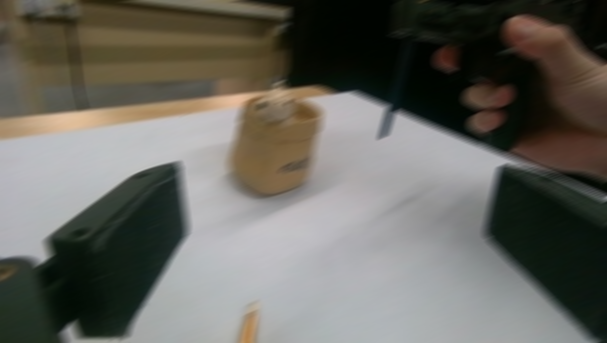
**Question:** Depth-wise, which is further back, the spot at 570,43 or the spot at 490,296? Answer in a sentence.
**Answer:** Of the spot at 570,43 and the spot at 490,296, the one farther from the camera is the spot at 490,296.

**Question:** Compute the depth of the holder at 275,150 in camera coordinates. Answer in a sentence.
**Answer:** Measured from the camera, the holder at 275,150 is 27.5 cm away.

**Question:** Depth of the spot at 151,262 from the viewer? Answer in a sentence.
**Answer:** The z-distance from the camera to the spot at 151,262 is 7.4 cm.

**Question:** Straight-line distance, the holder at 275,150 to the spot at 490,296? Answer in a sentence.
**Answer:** The 3D distance between the holder at 275,150 and the spot at 490,296 comes to 21.0 cm.

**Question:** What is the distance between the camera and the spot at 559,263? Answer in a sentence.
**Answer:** As far as I can tell, the spot at 559,263 is 7.2 cm from the camera.

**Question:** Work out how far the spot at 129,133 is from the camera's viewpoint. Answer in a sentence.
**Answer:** The camera depth at the spot at 129,133 is 35.4 cm.

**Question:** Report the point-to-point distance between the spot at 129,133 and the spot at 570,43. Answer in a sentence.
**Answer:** In the real scene, the spot at 129,133 and the spot at 570,43 are separated by 41.0 cm, point to point.

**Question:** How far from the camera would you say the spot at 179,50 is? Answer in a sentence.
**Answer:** The spot at 179,50 appears at a camera distance of 155.0 cm.

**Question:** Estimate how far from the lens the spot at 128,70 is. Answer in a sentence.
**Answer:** The spot at 128,70 is at a depth of 143.8 cm.

